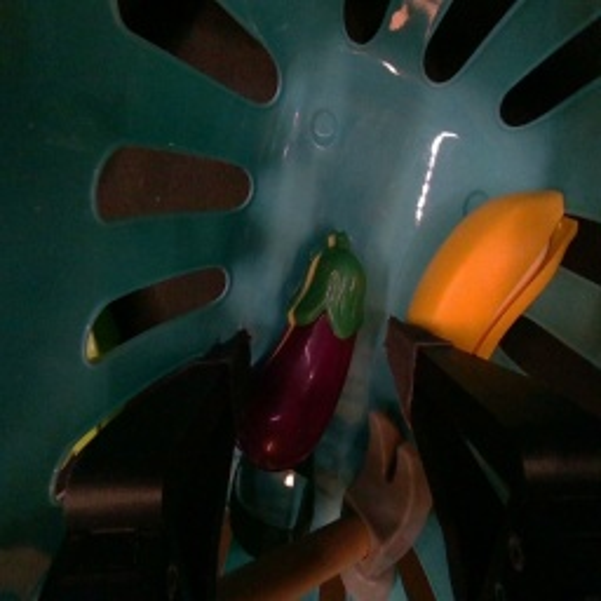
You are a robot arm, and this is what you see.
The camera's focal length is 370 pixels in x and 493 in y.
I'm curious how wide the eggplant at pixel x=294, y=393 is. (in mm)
28 millimeters.
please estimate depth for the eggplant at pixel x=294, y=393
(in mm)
143 millimeters.
